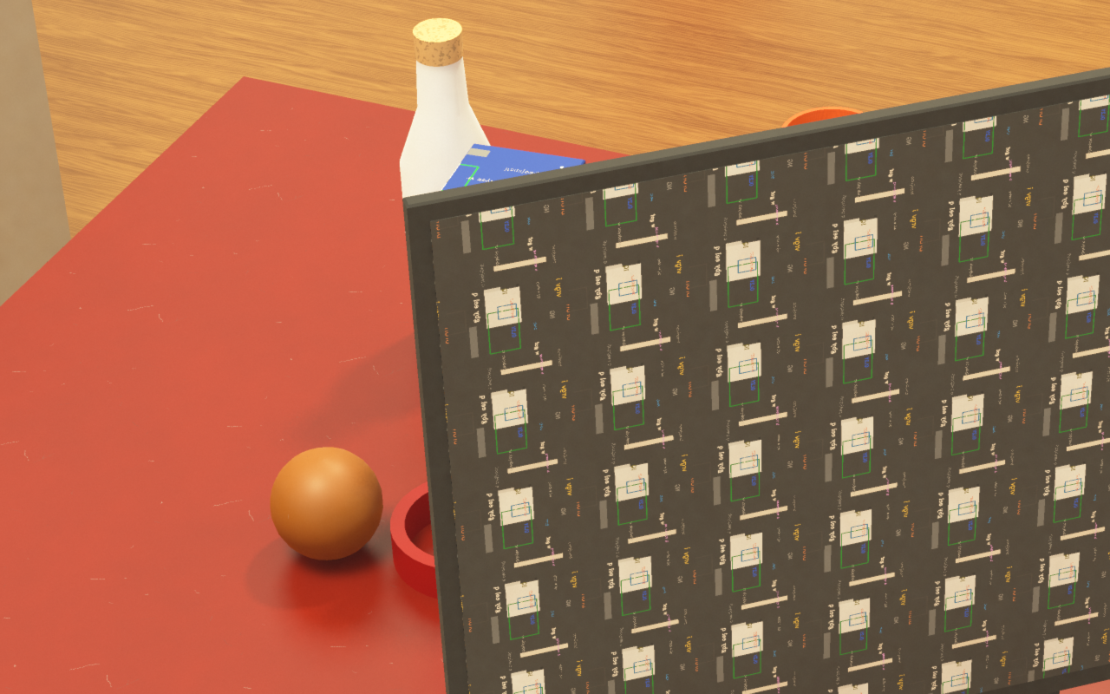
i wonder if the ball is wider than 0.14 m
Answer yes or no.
No.
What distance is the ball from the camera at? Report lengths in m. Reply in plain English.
Measured from the camera, the ball is 1.73 m away.
